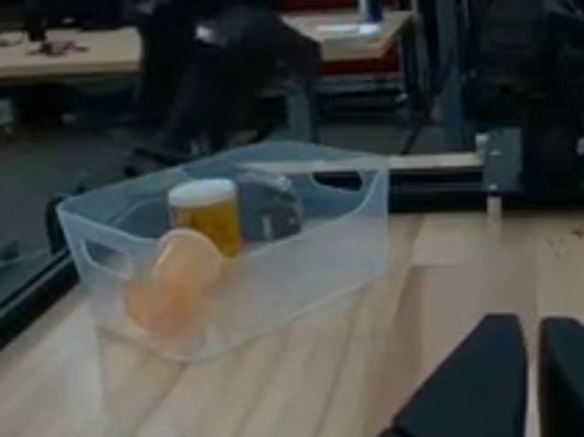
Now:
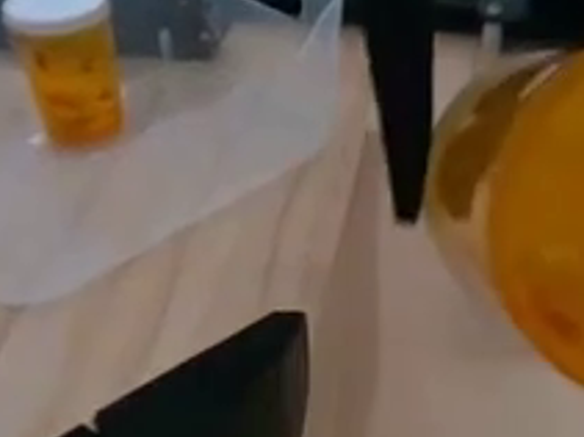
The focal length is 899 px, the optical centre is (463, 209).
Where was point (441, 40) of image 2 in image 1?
[459, 215]
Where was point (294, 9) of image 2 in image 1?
[356, 186]
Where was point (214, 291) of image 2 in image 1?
[312, 349]
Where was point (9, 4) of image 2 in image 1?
[171, 193]
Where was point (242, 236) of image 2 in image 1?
[328, 322]
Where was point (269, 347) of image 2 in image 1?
on the gripper
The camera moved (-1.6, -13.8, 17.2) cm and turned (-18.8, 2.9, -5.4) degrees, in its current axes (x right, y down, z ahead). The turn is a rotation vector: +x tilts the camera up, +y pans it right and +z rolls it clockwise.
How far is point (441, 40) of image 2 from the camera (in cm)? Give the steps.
Same point in image 1: (459, 215)
Lens distortion: small
Corrected for the turn = (459, 215) rotated by (18.8, -2.9, 5.4) degrees = (426, -93)
Shift in y = -93 - 40 = -133 px
Pixels from centre = -93 - 209 = -302 px
Depth = (focal length * move down - pixels from centre * move ahead) / shift = (899 * (-13.8) - (-302) * 17.2) / (-133) = (-12406.2 - (-5194.4)) / (-133) = -7211.8 / (-133) = 54.2 cm
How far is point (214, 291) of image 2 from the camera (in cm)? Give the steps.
Same point in image 1: (312, 349)
Lens distortion: small
Corrected for the turn = (312, 349) rotated by (18.8, -2.9, 5.4) degrees = (265, 34)
Shift in y = 34 - 291 = -257 px
Pixels from centre = 34 - 209 = -175 px
Depth = (focal length * move down - pixels from centre * move ahead) / shift = (899 * (-13.8) - (-175) * 17.2) / (-257) = (-12406.2 - (-3010)) / (-257) = -9396.2 / (-257) = 36.6 cm
